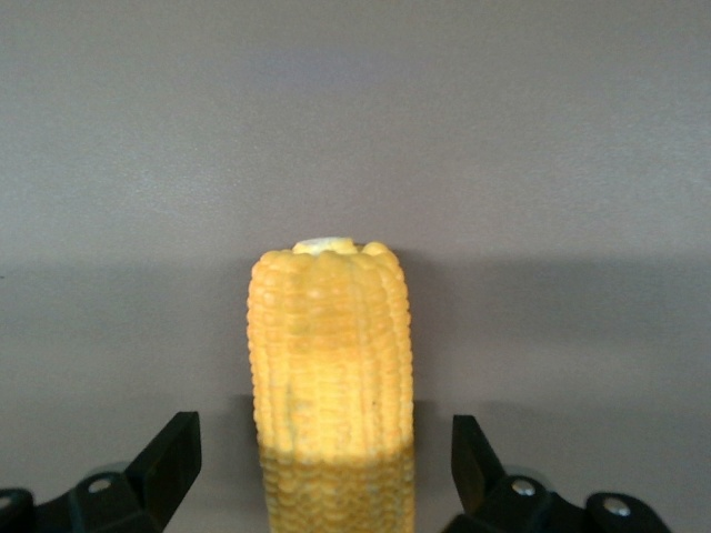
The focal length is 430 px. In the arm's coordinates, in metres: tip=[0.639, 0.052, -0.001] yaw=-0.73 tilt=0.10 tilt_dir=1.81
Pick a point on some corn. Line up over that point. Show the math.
Corn: at (327, 304)
Where the gripper would land: (330, 424)
Error right in the image ≈ 0.006 m
Error up in the image ≈ 0.051 m
Image right, in the arm's axes = (cos(yaw), sin(yaw)) = (cos(-0.73), sin(-0.73)) = (0.745, -0.667)
Image up, in the arm's axes = (-sin(yaw), cos(yaw)) = (0.667, 0.745)
Move = error right × image right + error up × image up = 0.006 × (0.745, -0.667) + 0.051 × (0.667, 0.745) = (0.038, 0.034) m
New position = tip + move = (0.639, 0.052) + (0.038, 0.034) = (0.677, 0.086) m
Distance to move = √(0.038² + 0.034²) = 0.051 m
Lined up to begin with (within 0.02 m)? 0.051 ≥ 0.02, so no
